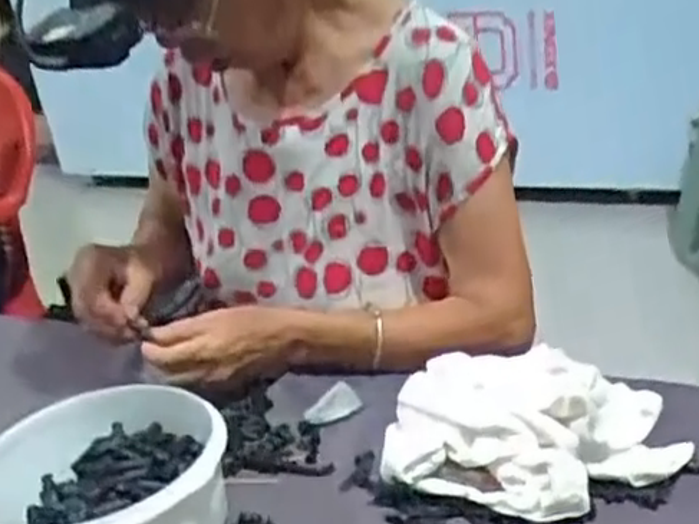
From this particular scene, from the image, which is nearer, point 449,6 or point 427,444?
point 427,444

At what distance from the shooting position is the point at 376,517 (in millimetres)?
626

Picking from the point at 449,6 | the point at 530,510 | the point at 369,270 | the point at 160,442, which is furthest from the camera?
the point at 449,6

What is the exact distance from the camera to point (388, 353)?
0.783m

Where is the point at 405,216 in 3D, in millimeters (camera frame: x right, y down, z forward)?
(50, -40, 784)

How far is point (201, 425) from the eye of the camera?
0.672m

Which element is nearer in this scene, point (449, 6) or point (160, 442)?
point (160, 442)

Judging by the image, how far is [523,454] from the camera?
0.599m

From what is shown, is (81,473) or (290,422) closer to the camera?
(81,473)

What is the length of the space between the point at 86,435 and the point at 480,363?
0.296 meters

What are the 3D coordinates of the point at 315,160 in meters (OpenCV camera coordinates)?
(-0.029, -0.091, 0.815)

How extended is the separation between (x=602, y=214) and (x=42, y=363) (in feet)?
5.729

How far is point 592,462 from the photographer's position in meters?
0.611

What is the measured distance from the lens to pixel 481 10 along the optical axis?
6.780 ft

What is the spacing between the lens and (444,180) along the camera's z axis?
2.472ft

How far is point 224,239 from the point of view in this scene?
85.9cm

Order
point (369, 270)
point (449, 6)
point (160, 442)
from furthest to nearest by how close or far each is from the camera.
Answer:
1. point (449, 6)
2. point (369, 270)
3. point (160, 442)

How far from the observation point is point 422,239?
800 millimetres

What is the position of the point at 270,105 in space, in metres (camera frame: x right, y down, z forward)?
(-0.067, -0.135, 0.792)

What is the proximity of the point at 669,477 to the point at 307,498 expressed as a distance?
0.859 ft

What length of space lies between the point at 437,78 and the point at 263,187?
0.186 meters

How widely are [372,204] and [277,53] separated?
0.477 feet

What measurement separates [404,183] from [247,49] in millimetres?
175
